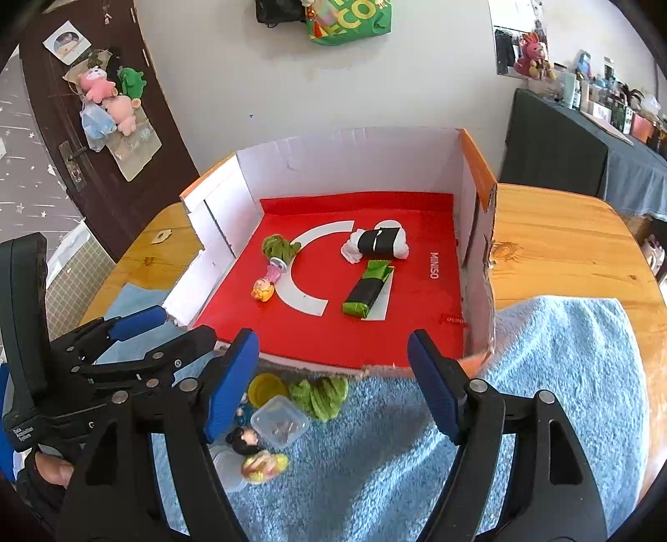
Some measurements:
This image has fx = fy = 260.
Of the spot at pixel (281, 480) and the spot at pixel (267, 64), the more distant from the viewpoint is the spot at pixel (267, 64).
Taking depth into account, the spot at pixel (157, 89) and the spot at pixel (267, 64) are 726 millimeters apart.
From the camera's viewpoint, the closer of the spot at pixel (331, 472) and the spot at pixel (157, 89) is the spot at pixel (331, 472).
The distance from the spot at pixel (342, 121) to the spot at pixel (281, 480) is 1281 millimeters.
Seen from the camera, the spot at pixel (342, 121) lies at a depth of 1091 millimeters.
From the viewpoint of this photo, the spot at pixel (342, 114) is 1068 millimeters away.
